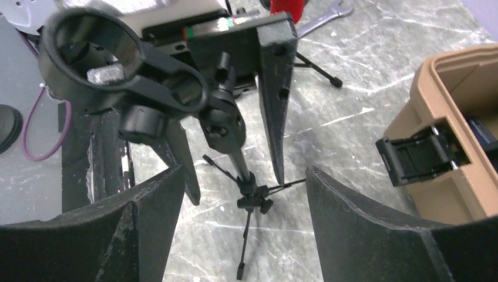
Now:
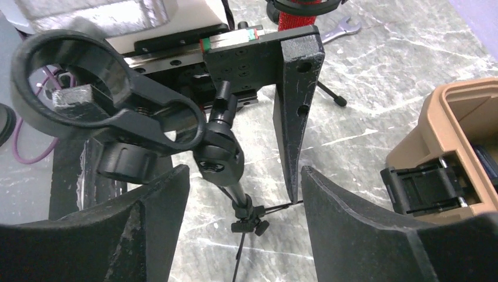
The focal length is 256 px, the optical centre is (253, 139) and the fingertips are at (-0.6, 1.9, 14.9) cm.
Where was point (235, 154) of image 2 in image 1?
[237, 120]
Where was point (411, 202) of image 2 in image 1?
[407, 170]
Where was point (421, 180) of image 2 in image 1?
[415, 149]
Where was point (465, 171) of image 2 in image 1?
[455, 135]
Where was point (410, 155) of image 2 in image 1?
[404, 127]
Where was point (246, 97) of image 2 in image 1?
[243, 84]
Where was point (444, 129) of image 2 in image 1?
[435, 98]
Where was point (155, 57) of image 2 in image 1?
[161, 42]
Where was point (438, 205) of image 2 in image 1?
[432, 171]
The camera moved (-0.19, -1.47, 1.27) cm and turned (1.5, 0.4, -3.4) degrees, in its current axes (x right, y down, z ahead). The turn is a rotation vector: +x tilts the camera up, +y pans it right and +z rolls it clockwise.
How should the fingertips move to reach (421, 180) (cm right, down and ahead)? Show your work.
Same point in image 1: (415, 149)
Lens distortion: small
With the camera's turn undone = (415, 149) rotated by (-1.5, -0.4, 3.4) degrees = (412, 165)
Shift in y = 165 − 180 = -15 px
Pixels from centre = 165 − 139 = 26 px
Depth = (focal length × move down − pixels from centre × move ahead) / shift = (256 × (-1.47) − 26 × 1.27) / (-15) = (-376.32 − 33.02) / (-15) = -409.34 / (-15) = 27.3 cm
Right of the camera ≈ 18.1 cm
Down from the camera ≈ 4.4 cm
From the fingertips = (right, down, depth) − fingertips = (18.1, 4.4, 27.3) − (-0.6, 1.9, 14.9) = (18.7, 2.5, 12.4) cm
If I closed now, would that point be between the fingertips? no
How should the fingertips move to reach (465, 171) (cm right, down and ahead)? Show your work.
Same point in image 1: (455, 135)
Lens distortion: small
With the camera's turn undone = (455, 135) rotated by (-1.5, -0.4, 3.4) degrees = (452, 154)
Shift in y = 154 − 171 = -17 px
Pixels from centre = 154 − 139 = 15 px
Depth = (focal length × move down − pixels from centre × move ahead) / shift = (256 × (-1.47) − 15 × 1.27) / (-17) = (-376.32 − 19.05) / (-17) = -395.37 / (-17) = 23.3 cm
Right of the camera ≈ 19.6 cm
Down from the camera ≈ 2.9 cm
From the fingertips = (right, down, depth) − fingertips = (19.6, 2.9, 23.3) − (-0.6, 1.9, 14.9) = (20.2, 1.0, 8.4) cm
If I closed now, would that point be between the fingertips? no
